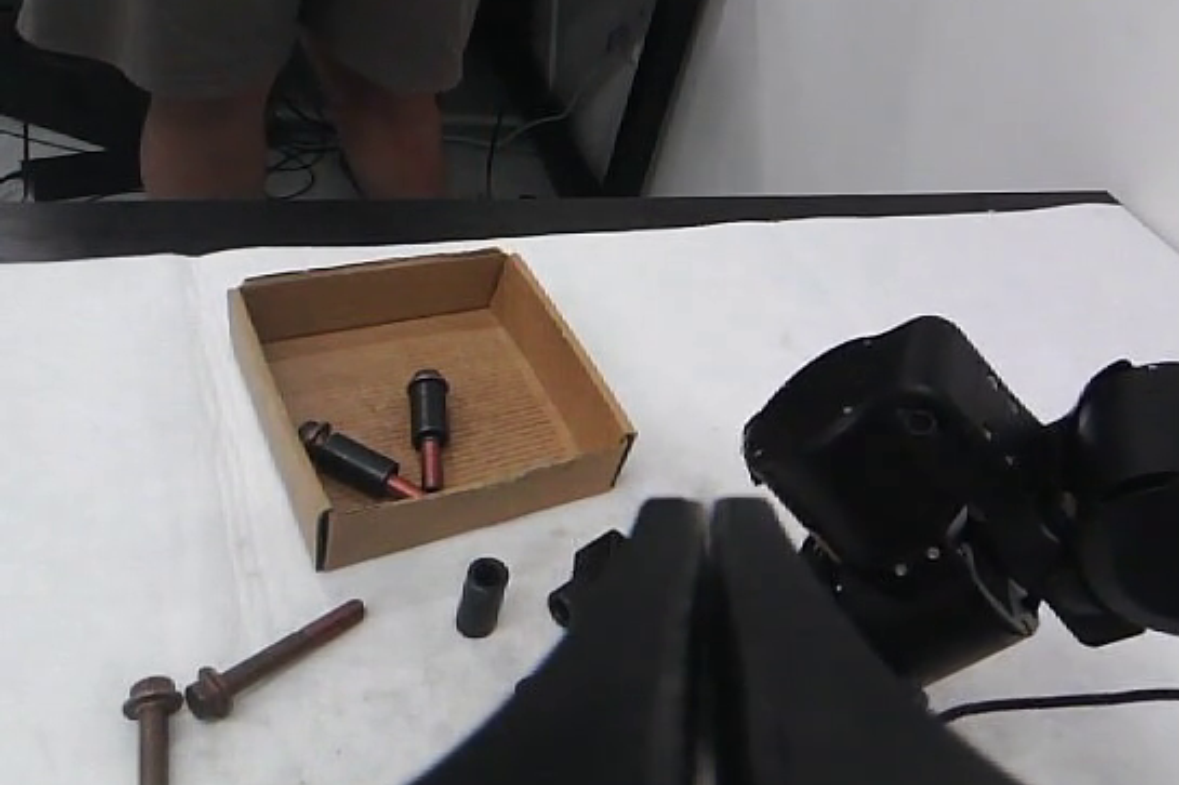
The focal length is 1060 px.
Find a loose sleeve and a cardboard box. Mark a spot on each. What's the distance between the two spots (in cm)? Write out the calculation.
Loose sleeve: at (479, 595), depth: about 44.3 cm
Cardboard box: at (271, 405), depth: about 48.0 cm
Difference in the image plane: about 12.5 cm
Depth difference = 48.0 - 44.3 = 3.7 cm
Straight-line distance = sqrt(difference in the image plane^2 + depth difference^2) = sqrt(12.5^2 + 3.7^2) = 13.0 cm
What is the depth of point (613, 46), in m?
1.93
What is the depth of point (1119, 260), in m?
0.90
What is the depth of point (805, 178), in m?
1.45
